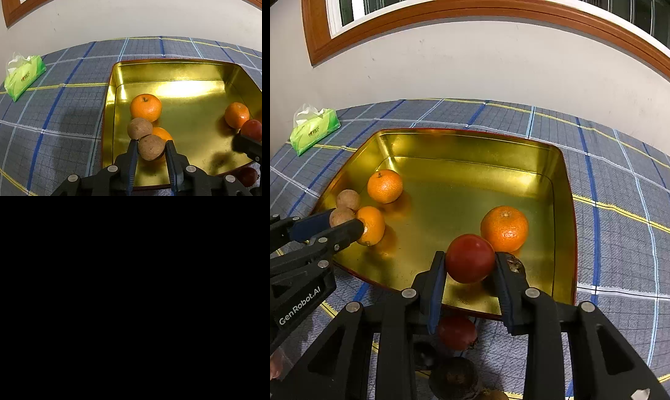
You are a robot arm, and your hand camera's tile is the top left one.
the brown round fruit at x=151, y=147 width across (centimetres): 2.2
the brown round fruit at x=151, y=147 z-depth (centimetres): 10.7
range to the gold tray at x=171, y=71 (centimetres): 22.2
